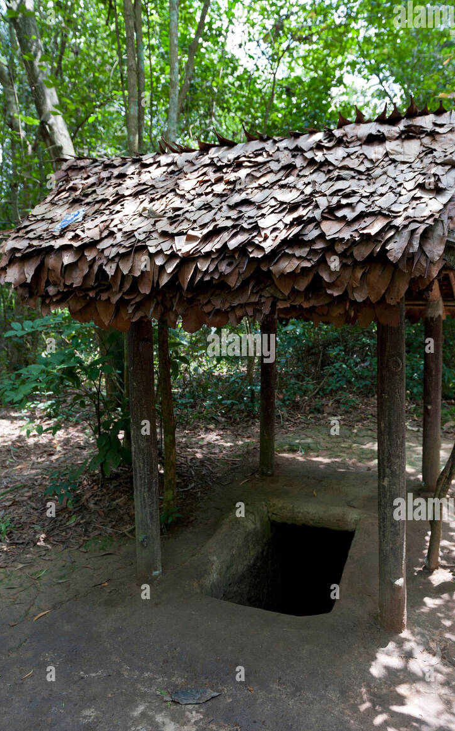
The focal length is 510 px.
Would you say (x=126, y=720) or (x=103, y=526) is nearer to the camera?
(x=126, y=720)

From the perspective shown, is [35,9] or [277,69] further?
[277,69]

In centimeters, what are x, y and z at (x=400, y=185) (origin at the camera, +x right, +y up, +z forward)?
(93, 96, 274)

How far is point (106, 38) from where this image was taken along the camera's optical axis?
30.9 ft

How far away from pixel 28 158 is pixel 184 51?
3.54m

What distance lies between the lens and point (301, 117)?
9324 millimetres

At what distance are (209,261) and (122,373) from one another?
3375 mm

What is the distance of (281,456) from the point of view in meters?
6.91

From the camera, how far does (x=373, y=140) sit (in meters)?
3.22

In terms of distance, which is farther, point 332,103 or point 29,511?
point 332,103

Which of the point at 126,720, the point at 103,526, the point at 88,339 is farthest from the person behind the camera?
the point at 88,339

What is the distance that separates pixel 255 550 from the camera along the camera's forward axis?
4.92 meters

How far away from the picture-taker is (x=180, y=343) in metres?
5.46

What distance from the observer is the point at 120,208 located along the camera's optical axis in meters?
3.57

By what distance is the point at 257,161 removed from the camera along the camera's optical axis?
3469mm

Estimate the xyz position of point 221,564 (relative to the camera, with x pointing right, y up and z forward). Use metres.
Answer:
(-0.05, -1.71, 4.36)

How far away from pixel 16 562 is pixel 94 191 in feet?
10.5

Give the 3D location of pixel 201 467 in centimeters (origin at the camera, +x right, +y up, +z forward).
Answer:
(-33, -129, 645)

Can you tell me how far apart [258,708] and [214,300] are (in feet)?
7.55

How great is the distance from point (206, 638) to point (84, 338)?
330 centimetres

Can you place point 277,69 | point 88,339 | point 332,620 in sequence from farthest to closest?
1. point 277,69
2. point 88,339
3. point 332,620

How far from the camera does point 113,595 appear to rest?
393cm

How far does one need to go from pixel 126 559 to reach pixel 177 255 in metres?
2.80
